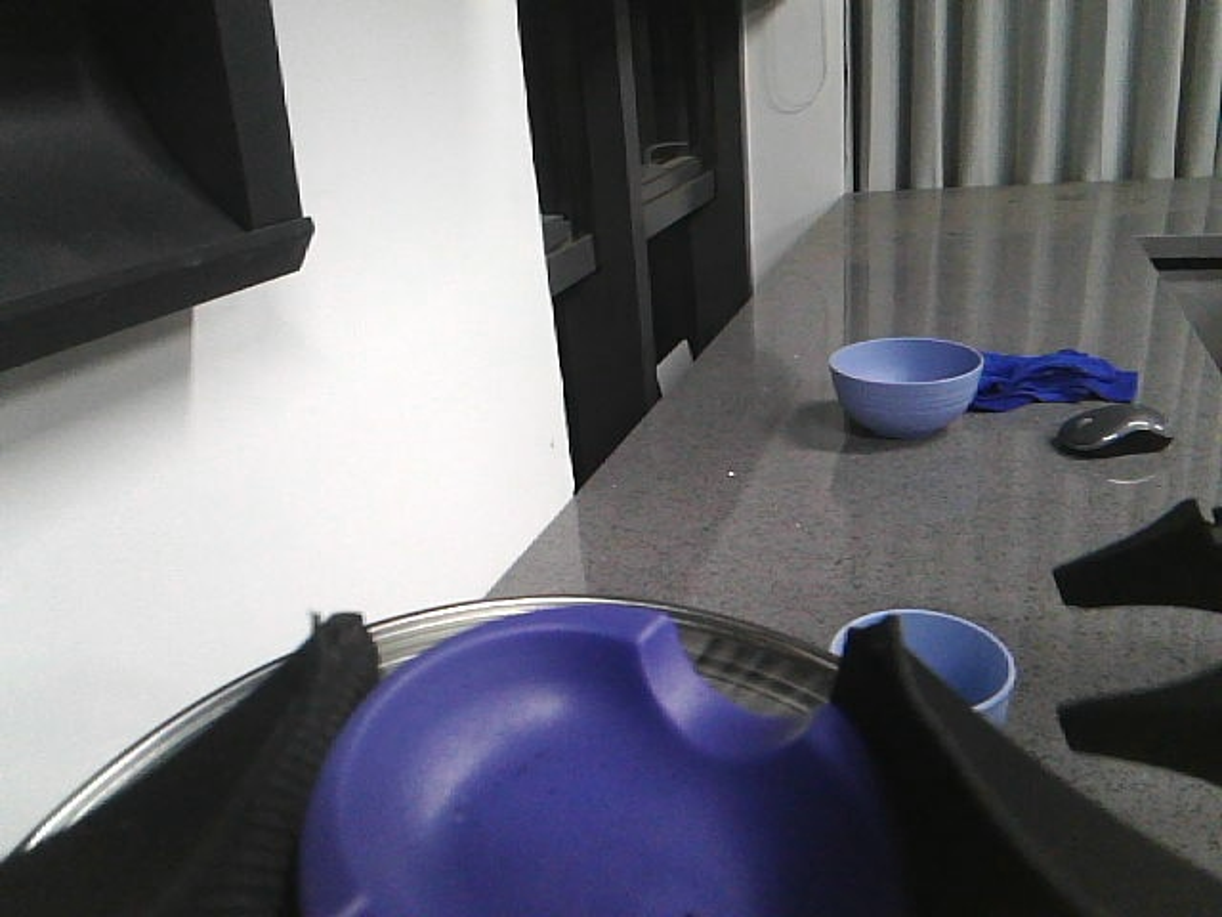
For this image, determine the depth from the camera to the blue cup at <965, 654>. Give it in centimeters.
about 46.2 cm

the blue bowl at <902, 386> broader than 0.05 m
yes

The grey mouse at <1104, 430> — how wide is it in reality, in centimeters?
about 4.6 cm

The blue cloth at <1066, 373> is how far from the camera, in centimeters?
about 98.3 cm

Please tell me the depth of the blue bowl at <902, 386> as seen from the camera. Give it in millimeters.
about 871 mm

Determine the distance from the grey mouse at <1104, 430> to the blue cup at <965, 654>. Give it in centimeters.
about 48.2 cm

